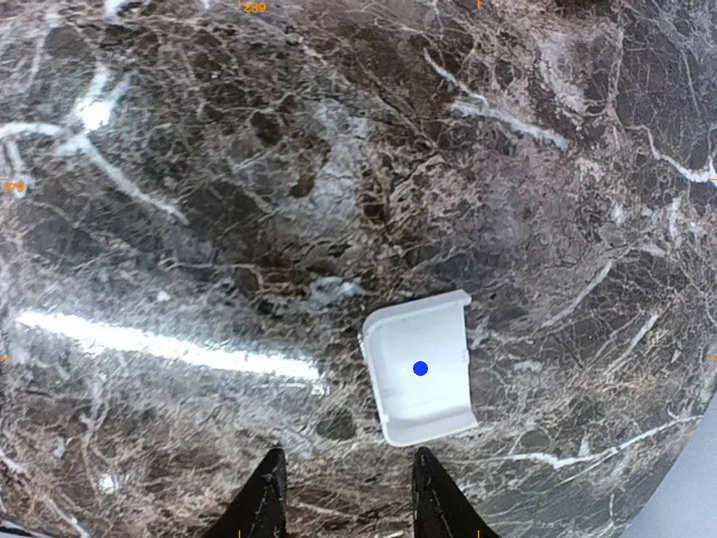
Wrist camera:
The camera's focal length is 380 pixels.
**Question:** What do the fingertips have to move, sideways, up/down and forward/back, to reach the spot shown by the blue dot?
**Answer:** 25 millimeters to the right; 1 millimeter up; 39 millimeters forward

